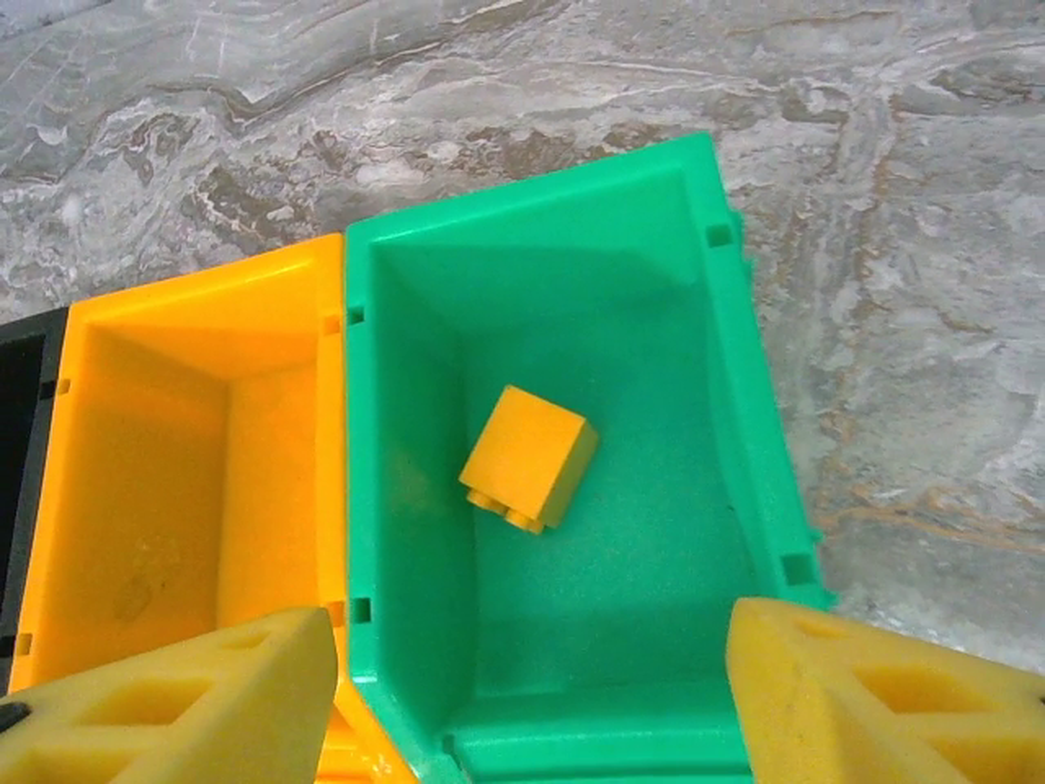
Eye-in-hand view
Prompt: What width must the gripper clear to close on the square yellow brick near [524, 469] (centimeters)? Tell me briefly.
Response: The square yellow brick near [524, 469] has a width of 4.0 centimeters.

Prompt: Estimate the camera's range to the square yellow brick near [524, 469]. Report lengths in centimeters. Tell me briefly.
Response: The square yellow brick near [524, 469] appears at a camera distance of 21.7 centimeters.

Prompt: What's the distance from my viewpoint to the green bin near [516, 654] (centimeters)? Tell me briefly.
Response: The distance from the camera to the green bin near [516, 654] is 23.1 centimeters.

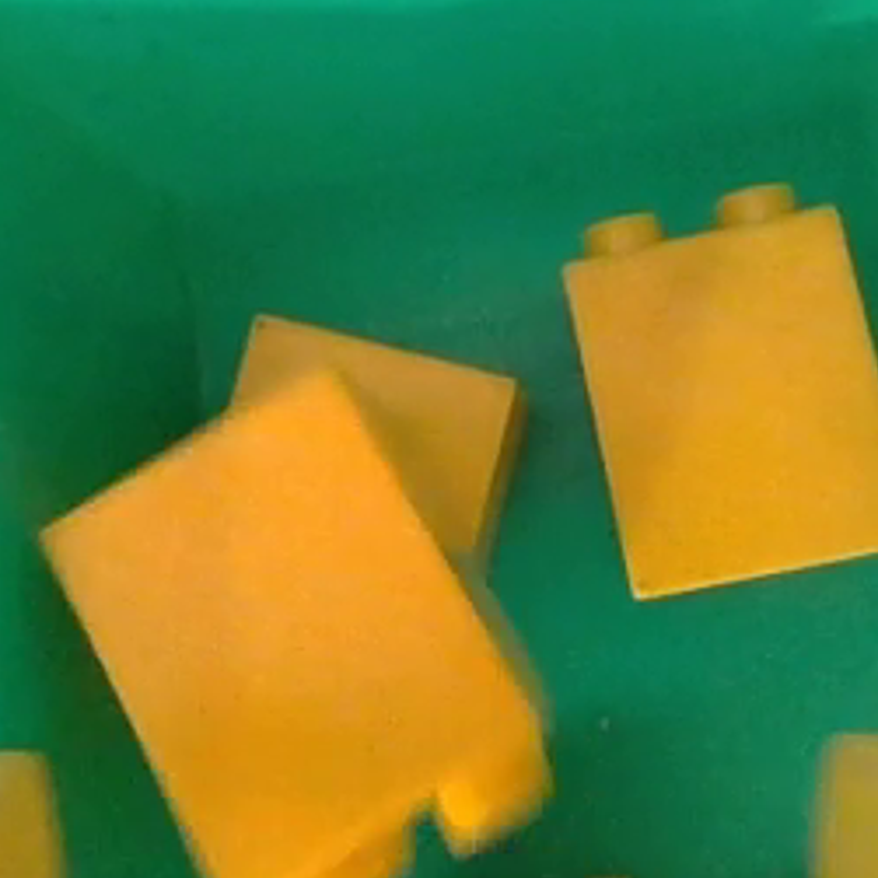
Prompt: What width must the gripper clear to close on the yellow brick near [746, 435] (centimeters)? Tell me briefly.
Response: The yellow brick near [746, 435] has a width of 3.1 centimeters.

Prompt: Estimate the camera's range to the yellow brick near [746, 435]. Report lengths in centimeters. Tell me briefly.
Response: The yellow brick near [746, 435] appears at a camera distance of 15.0 centimeters.

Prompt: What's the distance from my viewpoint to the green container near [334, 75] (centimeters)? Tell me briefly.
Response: The distance from the camera to the green container near [334, 75] is 15.0 centimeters.

